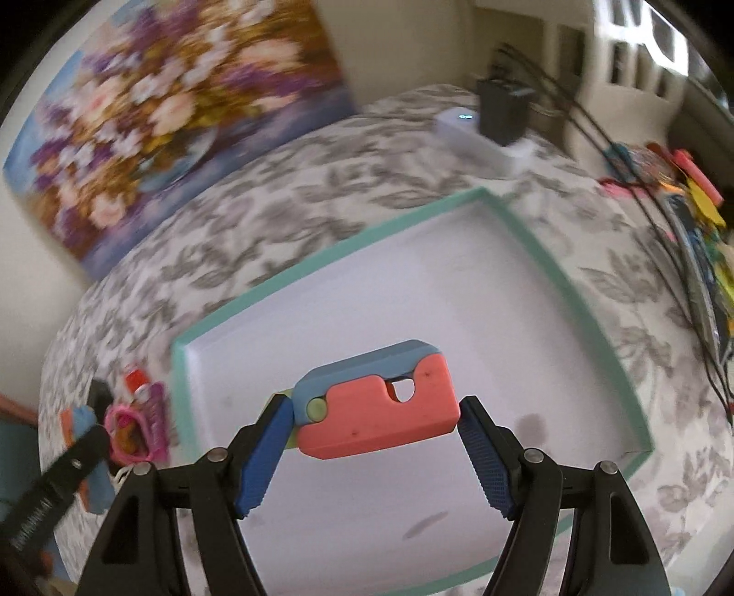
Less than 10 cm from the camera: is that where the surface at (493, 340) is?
No.
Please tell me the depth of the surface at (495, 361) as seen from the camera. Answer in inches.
6.7 in.
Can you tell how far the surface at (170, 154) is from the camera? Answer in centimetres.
28.5 cm.
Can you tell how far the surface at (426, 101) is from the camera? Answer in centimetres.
32.8 cm.
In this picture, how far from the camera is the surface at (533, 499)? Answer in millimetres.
52 mm.
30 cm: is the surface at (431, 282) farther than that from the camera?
No.
